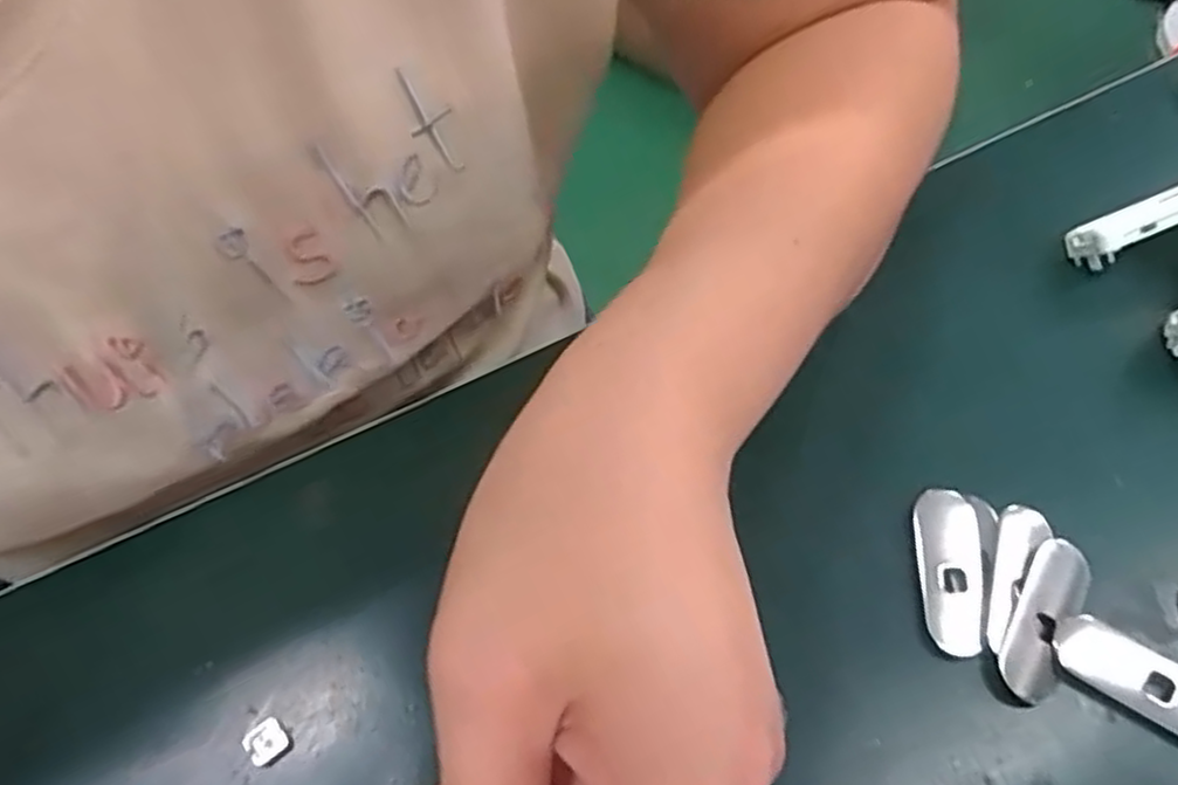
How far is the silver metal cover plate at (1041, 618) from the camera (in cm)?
23.4
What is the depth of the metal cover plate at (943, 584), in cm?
24.1
